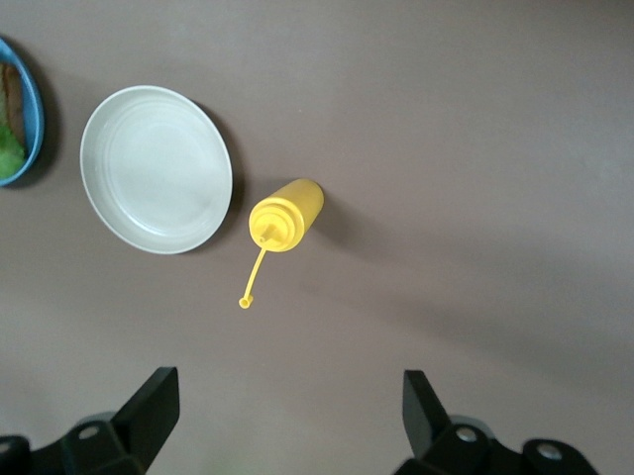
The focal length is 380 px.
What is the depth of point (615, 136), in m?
0.376
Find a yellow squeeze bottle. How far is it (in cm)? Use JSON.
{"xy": [280, 220], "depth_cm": 31.1}
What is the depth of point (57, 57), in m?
0.463
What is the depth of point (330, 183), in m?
0.440
